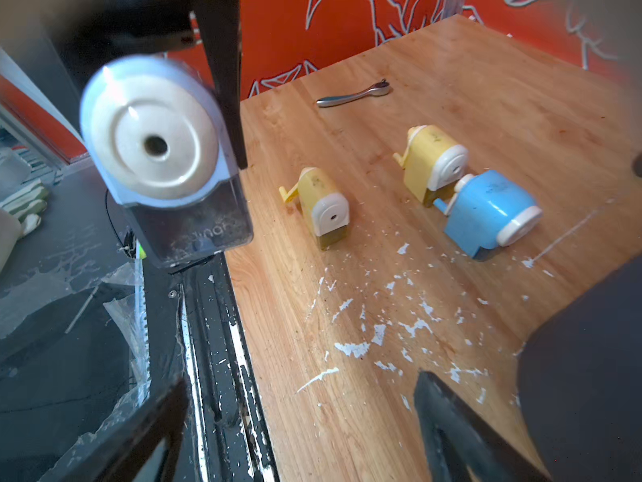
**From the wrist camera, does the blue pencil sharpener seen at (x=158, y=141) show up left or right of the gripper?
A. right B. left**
B

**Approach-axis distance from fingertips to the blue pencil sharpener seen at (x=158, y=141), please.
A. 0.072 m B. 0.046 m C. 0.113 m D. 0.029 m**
B

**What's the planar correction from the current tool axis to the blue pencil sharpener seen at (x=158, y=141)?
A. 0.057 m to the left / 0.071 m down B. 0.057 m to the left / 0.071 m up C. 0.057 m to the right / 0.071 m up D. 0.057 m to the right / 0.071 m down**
B

